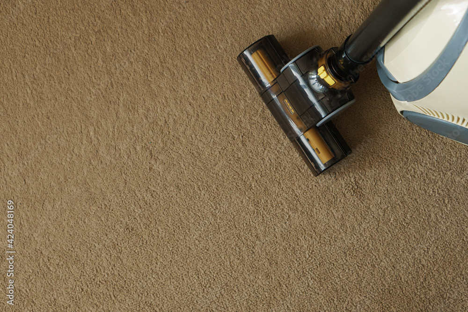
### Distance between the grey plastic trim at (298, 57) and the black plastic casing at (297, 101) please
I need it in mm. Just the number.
76

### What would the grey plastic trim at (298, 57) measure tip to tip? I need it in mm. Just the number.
79

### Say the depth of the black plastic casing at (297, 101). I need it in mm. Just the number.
767

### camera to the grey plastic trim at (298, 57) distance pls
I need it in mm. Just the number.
755

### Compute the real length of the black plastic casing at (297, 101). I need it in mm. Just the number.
262

